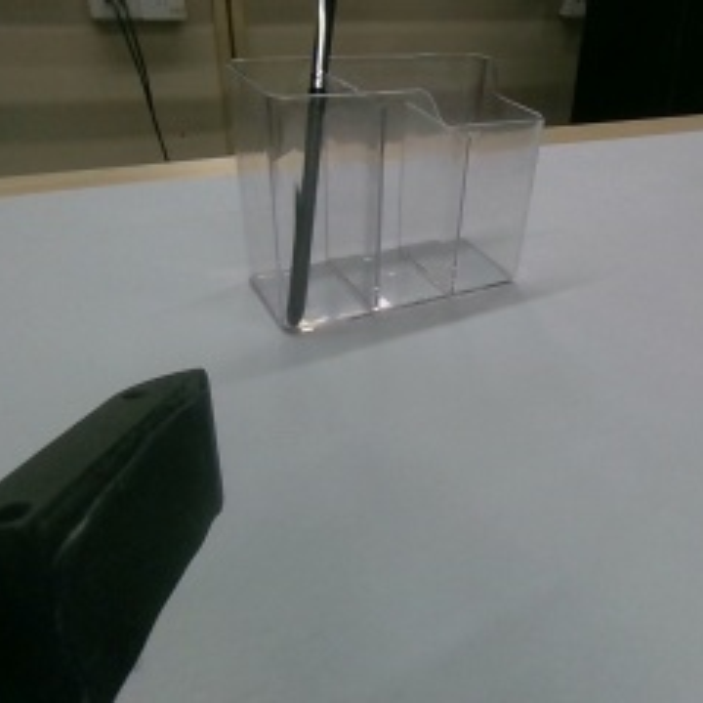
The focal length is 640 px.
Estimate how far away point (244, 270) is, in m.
0.319
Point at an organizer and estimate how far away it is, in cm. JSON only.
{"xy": [429, 153], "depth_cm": 26.2}
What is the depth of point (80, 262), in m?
0.312
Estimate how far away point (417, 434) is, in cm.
23.4
